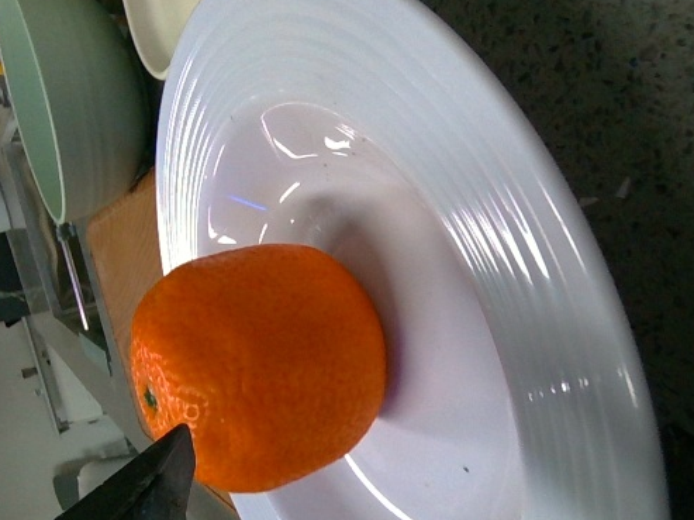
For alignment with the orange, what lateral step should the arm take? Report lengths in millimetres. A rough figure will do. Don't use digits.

Thirty-five millimetres to the left.

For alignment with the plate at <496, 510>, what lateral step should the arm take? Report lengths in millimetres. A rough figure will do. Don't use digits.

Twenty-six millimetres to the right.

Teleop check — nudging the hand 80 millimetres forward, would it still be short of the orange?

No.

